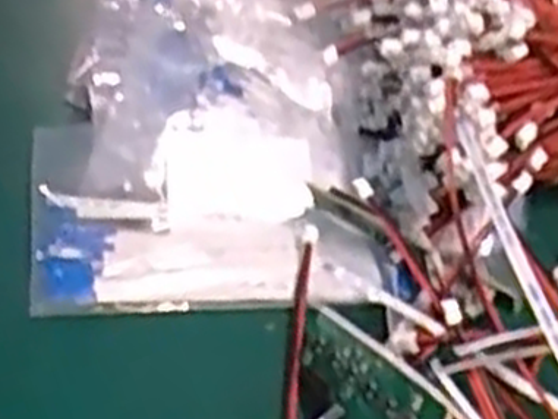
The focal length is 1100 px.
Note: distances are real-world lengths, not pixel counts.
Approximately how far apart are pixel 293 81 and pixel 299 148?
0.035m

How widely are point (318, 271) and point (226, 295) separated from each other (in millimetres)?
34

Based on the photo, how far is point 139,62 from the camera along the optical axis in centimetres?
42.0

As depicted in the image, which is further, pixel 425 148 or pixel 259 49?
pixel 259 49

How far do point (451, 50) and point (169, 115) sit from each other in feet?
0.357

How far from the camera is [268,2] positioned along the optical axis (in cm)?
44.8

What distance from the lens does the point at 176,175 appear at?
0.402m

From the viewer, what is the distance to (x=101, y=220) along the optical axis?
0.389 m

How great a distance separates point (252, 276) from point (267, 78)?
0.280ft

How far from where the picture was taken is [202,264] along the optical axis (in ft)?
1.253

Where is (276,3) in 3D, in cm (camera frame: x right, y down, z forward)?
(-0.1, -8.2, 44.8)

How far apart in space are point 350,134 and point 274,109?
32 mm

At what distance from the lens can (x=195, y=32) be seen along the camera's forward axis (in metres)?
0.426

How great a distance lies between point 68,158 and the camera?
39.9 centimetres

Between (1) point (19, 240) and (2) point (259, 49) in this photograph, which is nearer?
(1) point (19, 240)

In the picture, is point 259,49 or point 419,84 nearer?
point 419,84

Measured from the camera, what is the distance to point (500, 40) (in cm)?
36.6

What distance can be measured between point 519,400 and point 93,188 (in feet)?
0.551

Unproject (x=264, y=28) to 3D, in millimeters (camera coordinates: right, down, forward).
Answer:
(-6, -71, 439)

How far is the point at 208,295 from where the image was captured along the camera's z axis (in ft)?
1.233

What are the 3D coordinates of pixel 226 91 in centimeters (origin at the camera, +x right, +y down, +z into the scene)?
(-2.0, -4.4, 41.6)
